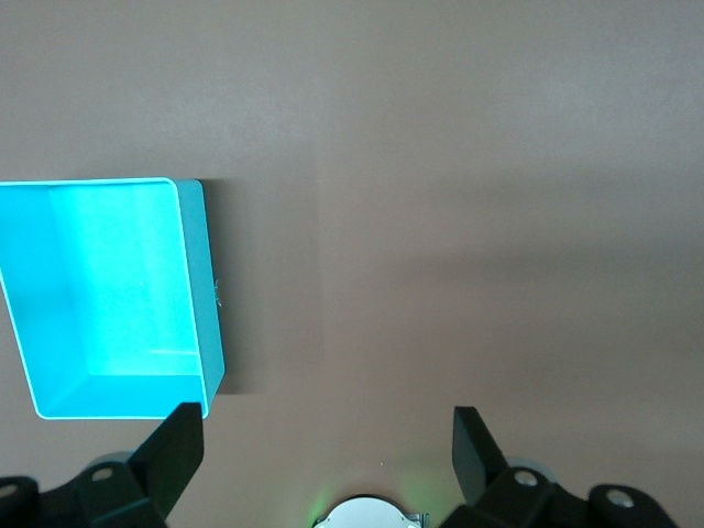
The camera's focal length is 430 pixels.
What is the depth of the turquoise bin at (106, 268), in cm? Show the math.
Actual size ≈ 33.1 cm
Edge pixels: (107, 181), (115, 417)
Apparent size = √((115 − 107)² + (417 − 181)²) = 236 px
Depth = focal length × actual size ÷ apparent size = 430 × 33.1 ÷ 236 = 60.3 cm
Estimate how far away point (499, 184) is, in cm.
57.3
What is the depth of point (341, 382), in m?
0.662
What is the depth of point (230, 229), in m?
0.603
